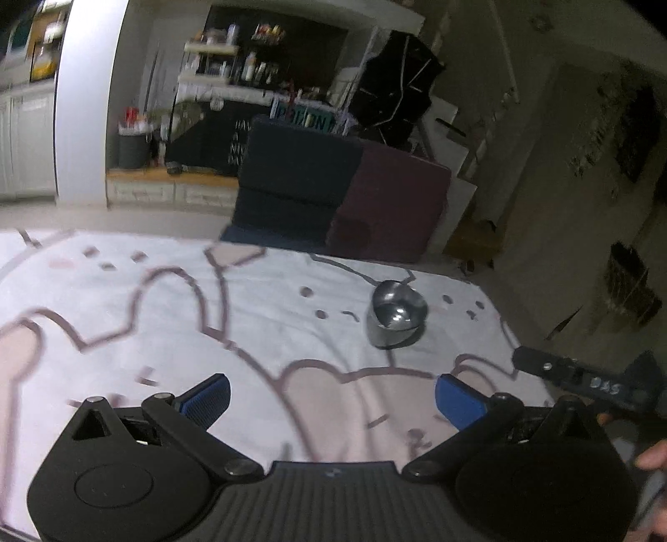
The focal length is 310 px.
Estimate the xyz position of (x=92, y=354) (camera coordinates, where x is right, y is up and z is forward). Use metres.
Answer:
(-0.266, -0.055, 0.268)

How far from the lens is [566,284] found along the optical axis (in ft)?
6.535

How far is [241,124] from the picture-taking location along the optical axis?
161.0 centimetres

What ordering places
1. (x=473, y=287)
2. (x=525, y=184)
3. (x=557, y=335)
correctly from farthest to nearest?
(x=525, y=184), (x=557, y=335), (x=473, y=287)

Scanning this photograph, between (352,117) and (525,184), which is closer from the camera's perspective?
(352,117)

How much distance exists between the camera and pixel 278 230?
1153 mm

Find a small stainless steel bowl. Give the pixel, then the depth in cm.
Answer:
(396, 319), 46.2 cm

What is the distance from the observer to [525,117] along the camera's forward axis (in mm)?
2023

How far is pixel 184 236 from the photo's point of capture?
5.492 feet

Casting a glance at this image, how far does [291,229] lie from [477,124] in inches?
65.14

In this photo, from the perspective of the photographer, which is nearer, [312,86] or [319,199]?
[319,199]

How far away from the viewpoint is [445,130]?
5.790 feet

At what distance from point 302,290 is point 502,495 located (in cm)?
42.2

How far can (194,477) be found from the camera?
0.175 feet

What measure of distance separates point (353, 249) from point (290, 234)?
0.883m

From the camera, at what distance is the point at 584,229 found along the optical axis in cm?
180.0

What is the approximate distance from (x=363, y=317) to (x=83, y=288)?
0.406m

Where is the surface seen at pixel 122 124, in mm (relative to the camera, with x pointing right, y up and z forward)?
(-1345, 1156, 1407)
